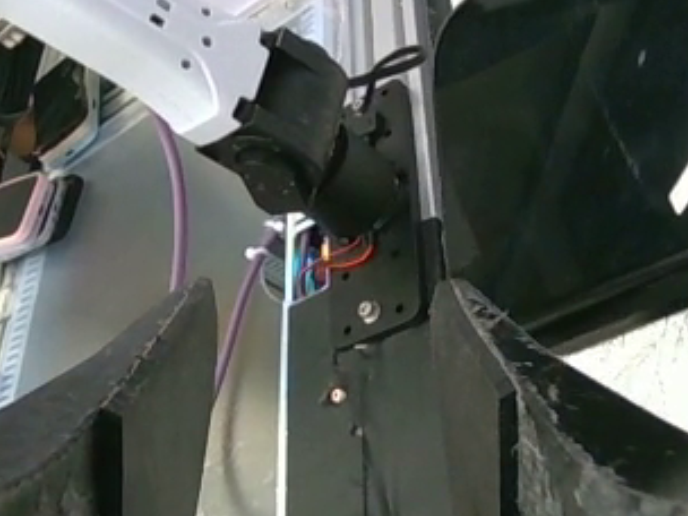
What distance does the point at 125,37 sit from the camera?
1.445 ft

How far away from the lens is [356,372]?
0.548 m

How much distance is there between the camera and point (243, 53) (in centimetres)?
47.6

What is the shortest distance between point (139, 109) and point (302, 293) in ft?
1.282

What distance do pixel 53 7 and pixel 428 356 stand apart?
0.914 ft

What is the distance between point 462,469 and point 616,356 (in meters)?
0.343

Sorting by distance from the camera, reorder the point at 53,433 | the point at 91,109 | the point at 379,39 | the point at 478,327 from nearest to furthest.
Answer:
the point at 53,433
the point at 478,327
the point at 379,39
the point at 91,109

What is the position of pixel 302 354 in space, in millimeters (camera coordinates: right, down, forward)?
(-27, 62, 586)

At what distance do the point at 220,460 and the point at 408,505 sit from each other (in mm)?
159

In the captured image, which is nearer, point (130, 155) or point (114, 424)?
point (114, 424)

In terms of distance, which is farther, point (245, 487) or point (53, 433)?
point (245, 487)

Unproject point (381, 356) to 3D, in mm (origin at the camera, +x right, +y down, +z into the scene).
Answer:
(22, 58, 540)

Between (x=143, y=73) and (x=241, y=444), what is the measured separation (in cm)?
25.6

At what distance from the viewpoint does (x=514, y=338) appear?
113 mm

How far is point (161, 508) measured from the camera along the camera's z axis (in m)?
0.108

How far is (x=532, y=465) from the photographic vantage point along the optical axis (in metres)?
0.080

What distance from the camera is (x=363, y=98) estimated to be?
0.653 meters

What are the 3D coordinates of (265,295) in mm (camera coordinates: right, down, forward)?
(-56, 26, 639)

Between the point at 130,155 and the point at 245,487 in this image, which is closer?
the point at 245,487

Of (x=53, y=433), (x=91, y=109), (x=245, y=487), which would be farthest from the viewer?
(x=91, y=109)

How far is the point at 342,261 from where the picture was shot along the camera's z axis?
1.928ft

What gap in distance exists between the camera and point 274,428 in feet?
1.885

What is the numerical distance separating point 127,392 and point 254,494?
485 mm
